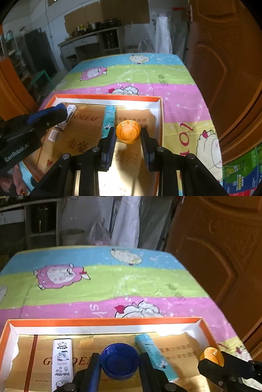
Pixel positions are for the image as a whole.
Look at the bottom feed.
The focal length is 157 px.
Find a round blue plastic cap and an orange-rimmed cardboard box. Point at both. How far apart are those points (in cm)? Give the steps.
Round blue plastic cap: pixel (120, 364), depth: about 12.4 cm
Orange-rimmed cardboard box: pixel (102, 321), depth: about 20.7 cm
Offset across the image: about 4.1 cm
Depth offset = 20.7 - 12.4 = 8.3 cm
Total distance = sqrt(offset across the image^2 + depth offset^2) = sqrt(4.1^2 + 8.3^2) = 9.3 cm
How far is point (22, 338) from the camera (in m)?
0.196
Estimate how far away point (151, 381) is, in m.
0.086
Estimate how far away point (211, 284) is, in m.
0.651
